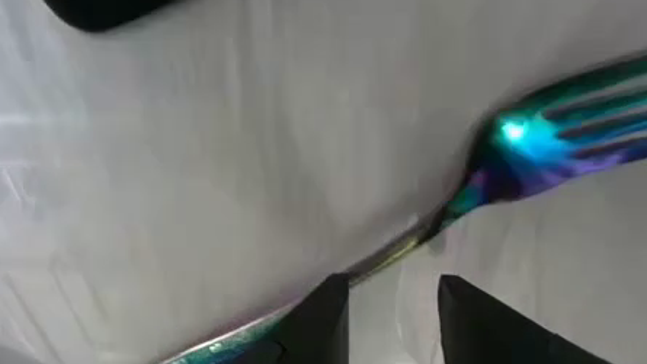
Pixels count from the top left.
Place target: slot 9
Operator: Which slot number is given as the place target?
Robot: The place target is slot 9.
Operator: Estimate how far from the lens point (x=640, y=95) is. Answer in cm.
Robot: about 8.3 cm
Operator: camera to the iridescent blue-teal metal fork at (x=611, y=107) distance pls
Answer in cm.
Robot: about 8.5 cm
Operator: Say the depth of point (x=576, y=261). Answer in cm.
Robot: about 10.9 cm
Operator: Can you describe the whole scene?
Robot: A shiny fork with a rainbow-like finish lies diagonally across a pale, slightly glossy surface, its tines at the upper right. Two black gripper fingers reach in from the bottom edge, near the fork's handle. Part of another black object with a rounded edge shows at the top left.
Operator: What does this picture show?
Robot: An iridescent metal fork lies on a pale grey surface, with the dark tips of a gripper at the bottom edge.
